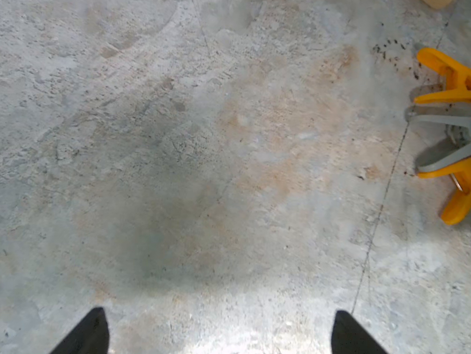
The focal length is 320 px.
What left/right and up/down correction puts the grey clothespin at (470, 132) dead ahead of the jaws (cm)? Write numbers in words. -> right by fourteen centimetres, then up by one centimetre
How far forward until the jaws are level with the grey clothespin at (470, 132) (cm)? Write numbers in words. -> nine centimetres
